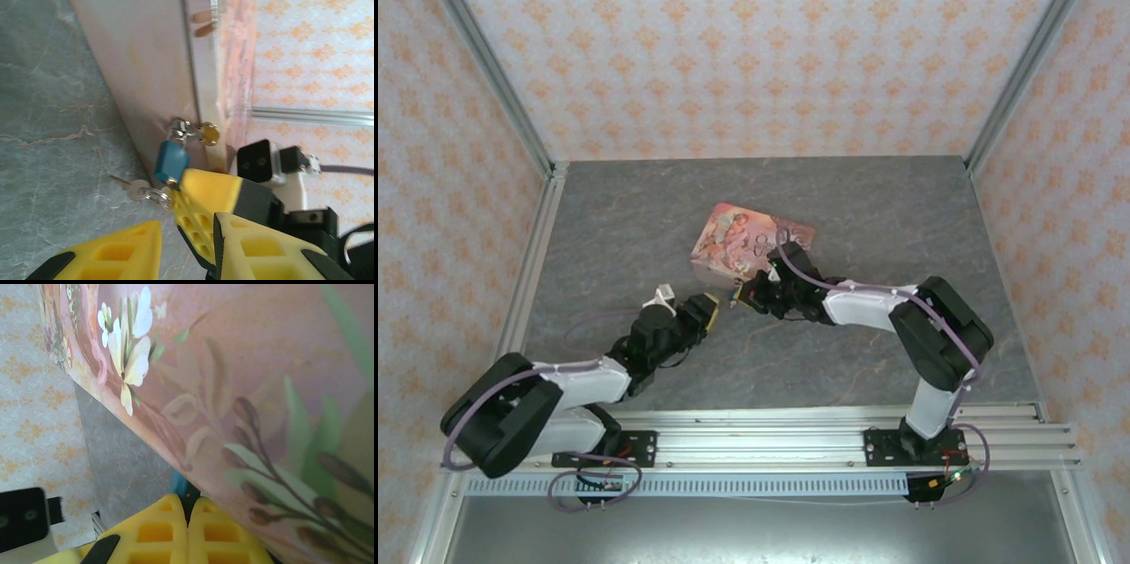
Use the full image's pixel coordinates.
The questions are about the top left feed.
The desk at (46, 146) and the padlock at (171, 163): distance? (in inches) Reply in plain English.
Straight-line distance, the desk at (46, 146) to the padlock at (171, 163): 2.8 inches.
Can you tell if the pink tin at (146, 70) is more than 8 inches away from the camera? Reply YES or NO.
NO
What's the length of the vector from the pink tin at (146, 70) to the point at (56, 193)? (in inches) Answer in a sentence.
Going straight from the pink tin at (146, 70) to the point at (56, 193) covers 3.7 inches.
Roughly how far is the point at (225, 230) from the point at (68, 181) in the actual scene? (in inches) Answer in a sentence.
The distance of the point at (225, 230) from the point at (68, 181) is about 4.4 inches.
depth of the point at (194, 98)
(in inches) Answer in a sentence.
The distance from the camera to the point at (194, 98) is 5.8 inches.
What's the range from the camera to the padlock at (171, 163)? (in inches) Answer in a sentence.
The picture puts the padlock at (171, 163) at a depth of 5.7 inches.
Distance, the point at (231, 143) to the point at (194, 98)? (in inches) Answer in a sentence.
The segment joining the point at (231, 143) and the point at (194, 98) has a length of 2.5 inches.
